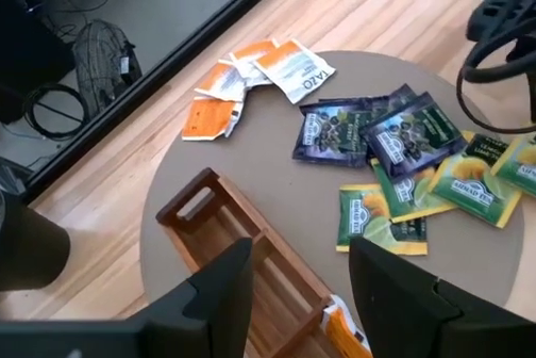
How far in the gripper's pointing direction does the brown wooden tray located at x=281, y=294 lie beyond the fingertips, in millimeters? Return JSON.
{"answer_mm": 164}
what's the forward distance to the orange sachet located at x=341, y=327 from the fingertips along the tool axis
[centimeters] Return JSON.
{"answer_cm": 9.5}
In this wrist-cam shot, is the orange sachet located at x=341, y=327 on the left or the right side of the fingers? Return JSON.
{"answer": "right"}
